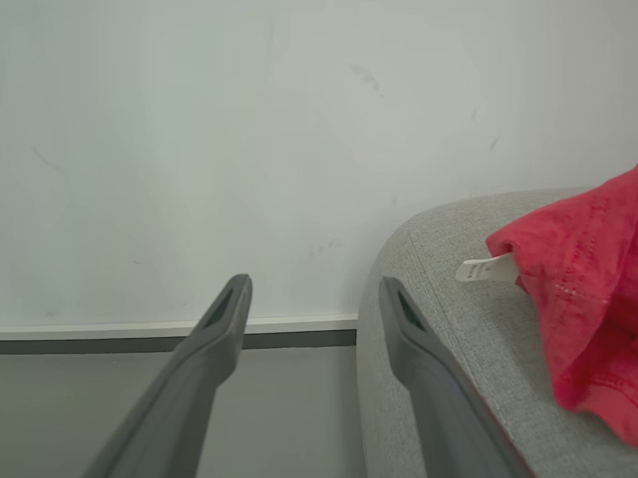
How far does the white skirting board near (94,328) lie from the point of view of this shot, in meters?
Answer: 0.555
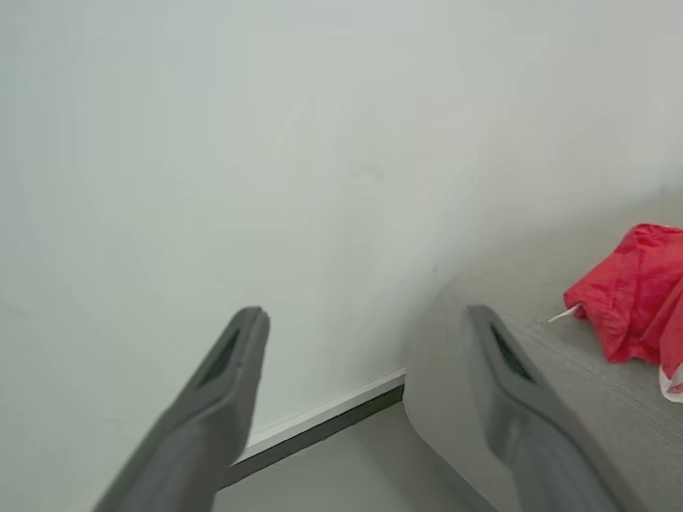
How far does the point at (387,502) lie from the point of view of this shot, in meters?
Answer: 0.686
